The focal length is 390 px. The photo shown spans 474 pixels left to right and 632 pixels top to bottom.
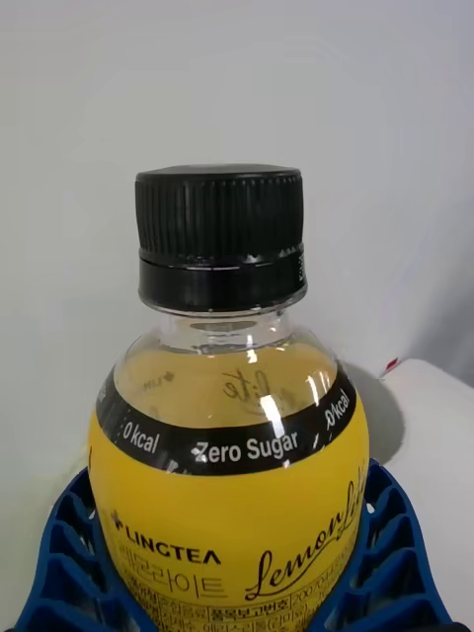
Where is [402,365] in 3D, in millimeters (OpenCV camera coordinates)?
(382, 110, 886)

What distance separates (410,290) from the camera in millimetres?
709

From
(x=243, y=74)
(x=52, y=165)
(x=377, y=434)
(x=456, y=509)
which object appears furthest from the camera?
(x=456, y=509)

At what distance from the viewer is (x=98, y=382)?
355 mm

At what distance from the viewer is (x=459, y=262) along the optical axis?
0.778m

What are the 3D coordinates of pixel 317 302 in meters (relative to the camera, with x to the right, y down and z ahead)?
(0.116, -0.022, 0.550)

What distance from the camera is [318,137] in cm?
42.2

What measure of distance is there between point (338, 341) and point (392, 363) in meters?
0.273

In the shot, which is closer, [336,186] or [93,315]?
[93,315]

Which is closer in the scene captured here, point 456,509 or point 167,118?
point 167,118

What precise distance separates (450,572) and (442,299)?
1.640 ft

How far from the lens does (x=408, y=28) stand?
0.420 m

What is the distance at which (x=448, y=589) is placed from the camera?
0.507 m

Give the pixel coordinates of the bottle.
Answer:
(232, 474)

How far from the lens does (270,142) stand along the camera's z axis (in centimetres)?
38.7

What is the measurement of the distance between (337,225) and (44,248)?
35.5 cm

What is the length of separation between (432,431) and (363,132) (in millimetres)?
555

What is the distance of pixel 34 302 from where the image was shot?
291 mm
